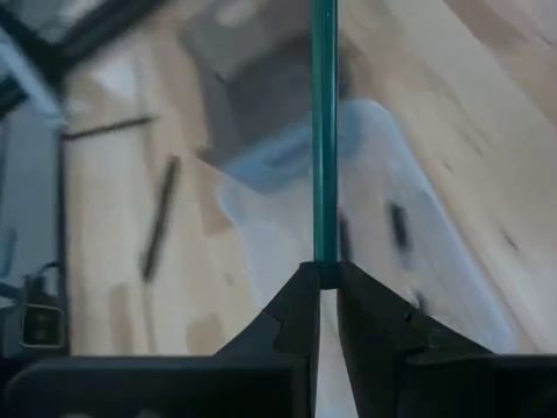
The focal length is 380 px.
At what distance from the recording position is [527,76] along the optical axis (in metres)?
0.30

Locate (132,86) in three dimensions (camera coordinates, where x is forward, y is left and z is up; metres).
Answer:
(0.533, 0.203, 0.171)

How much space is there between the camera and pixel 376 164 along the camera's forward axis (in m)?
0.33

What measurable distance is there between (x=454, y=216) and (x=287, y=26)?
28.9cm

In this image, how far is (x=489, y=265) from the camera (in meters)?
0.27

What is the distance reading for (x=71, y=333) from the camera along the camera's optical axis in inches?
16.06

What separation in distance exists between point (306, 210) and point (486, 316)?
0.17m

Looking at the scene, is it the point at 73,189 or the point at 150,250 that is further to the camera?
the point at 73,189

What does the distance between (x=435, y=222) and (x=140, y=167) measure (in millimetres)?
341

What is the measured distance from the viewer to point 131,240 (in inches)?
16.62

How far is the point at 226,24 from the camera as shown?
0.48m

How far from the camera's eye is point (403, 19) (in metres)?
0.38

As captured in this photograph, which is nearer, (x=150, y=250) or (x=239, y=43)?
(x=150, y=250)

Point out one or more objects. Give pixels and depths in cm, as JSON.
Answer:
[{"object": "pencil", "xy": [323, 128], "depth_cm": 9.9}]

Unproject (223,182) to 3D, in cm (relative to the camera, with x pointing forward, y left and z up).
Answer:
(39.8, 5.7, 2.7)

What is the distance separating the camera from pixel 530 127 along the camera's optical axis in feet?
0.94

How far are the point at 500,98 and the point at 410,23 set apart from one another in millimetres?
127

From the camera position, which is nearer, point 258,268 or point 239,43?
point 258,268
